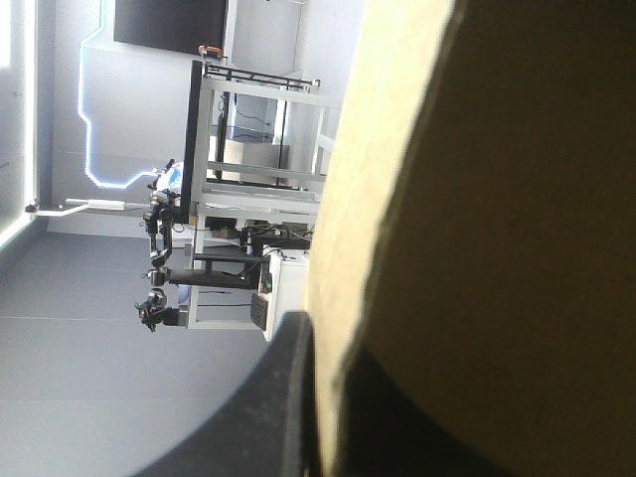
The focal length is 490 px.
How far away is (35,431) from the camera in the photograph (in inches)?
108.65

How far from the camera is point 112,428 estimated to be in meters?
2.856

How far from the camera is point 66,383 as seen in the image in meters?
3.117

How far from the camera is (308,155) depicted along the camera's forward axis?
141.48 inches

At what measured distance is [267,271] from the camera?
239.7 cm

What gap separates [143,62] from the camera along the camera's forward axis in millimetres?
4319

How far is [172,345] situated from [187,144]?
1.900 metres

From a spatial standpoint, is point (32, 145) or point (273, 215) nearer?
point (273, 215)

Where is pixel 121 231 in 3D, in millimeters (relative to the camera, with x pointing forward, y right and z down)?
(5142, -2002, 179)

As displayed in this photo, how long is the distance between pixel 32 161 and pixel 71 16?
1266 millimetres

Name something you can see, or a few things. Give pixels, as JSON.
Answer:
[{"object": "board", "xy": [498, 199]}]

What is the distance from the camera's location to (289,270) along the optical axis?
2265mm

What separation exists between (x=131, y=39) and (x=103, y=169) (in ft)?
3.918

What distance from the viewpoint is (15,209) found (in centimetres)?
431.8

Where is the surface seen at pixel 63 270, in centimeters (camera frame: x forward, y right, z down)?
(433.1, -219.1, 49.8)

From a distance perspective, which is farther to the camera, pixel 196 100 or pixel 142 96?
pixel 142 96

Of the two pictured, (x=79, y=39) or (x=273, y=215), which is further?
(x=79, y=39)

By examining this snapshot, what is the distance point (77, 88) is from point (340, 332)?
4824mm
